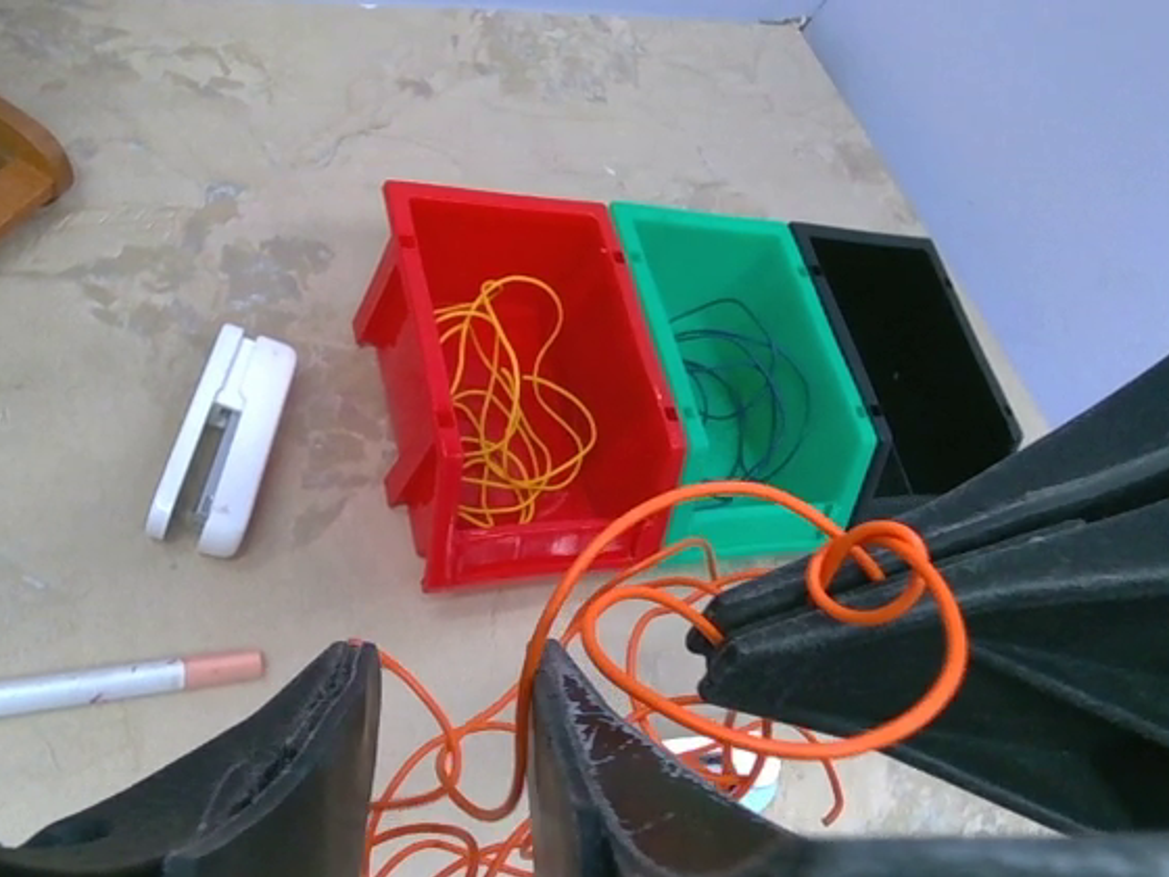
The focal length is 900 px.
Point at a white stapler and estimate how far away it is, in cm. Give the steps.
Pixel: (220, 449)
Endpoints: (183, 427), (265, 457)
Span in the image = √((265 - 183)² + (457 - 427)²) = 87 px
True span ≈ 3.6 cm
Distance = focal length × true span / span in the image = 900 × 3.6 / 87 = 37.2 cm
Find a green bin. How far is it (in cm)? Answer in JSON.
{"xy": [767, 401], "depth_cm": 51.9}
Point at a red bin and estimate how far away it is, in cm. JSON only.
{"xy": [472, 239], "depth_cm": 43.4}
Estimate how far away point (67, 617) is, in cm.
35.3
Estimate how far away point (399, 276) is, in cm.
40.2
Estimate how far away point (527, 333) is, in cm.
47.6
